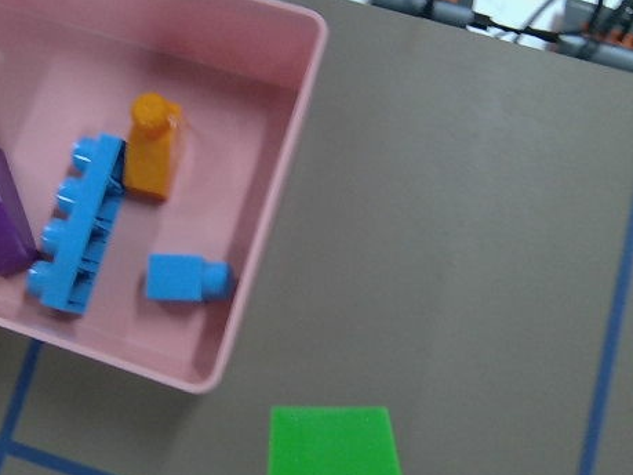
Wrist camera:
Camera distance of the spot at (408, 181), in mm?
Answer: 484mm.
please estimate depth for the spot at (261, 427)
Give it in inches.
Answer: The depth is 17.6in.
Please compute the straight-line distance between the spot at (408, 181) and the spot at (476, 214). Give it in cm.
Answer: I get 5.5cm.
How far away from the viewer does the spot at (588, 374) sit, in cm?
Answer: Somewhere near 46.0cm.
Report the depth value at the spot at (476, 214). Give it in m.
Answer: Roughly 0.481m from the viewpoint.
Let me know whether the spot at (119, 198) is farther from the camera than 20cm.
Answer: Yes
